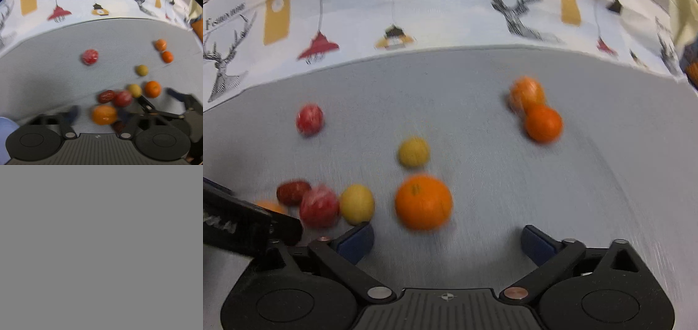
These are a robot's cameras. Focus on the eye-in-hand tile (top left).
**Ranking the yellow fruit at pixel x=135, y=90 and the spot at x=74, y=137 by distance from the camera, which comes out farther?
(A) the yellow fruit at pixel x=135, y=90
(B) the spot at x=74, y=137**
(A) the yellow fruit at pixel x=135, y=90

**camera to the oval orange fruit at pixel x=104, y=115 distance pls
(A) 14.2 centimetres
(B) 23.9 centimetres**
(A) 14.2 centimetres

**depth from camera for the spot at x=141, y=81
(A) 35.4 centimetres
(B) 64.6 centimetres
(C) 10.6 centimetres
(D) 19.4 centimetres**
(D) 19.4 centimetres

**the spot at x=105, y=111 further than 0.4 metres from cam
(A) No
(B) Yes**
(A) No

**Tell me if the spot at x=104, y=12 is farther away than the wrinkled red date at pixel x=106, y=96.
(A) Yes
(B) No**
(A) Yes

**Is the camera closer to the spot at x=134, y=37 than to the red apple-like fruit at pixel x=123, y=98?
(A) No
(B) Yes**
(A) No

